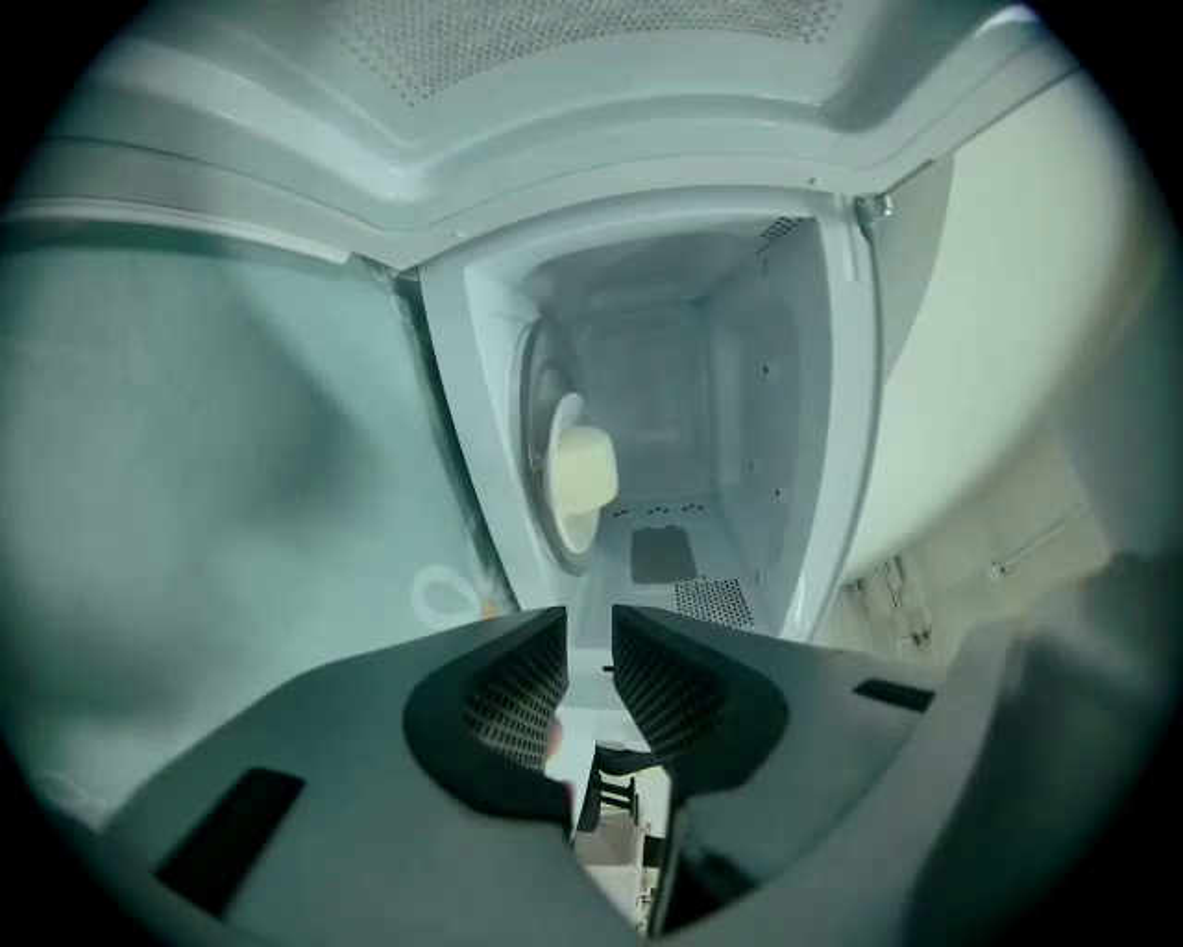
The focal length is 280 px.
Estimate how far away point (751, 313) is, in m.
0.192
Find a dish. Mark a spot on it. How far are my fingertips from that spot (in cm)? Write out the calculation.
Where the fingertips would meet: at (609, 601), depth ≈ 11.0 cm
Dish: at (577, 470), depth ≈ 19.9 cm
Forward = object depth - fingertip depth = 19.9 - 11.0 = 8.9 cm
Right of the fingertips ≈ -1.7 cm
Down from the fingertips ≈ -5.5 cm
Straight-line distance = sqrt(forward^2 + right^2 + down^2) = sqrt(8.9^2 + (-1.7)^2 + (-5.5)^2) = 10.6 cm
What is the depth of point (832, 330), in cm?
10.0
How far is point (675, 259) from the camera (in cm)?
16.1
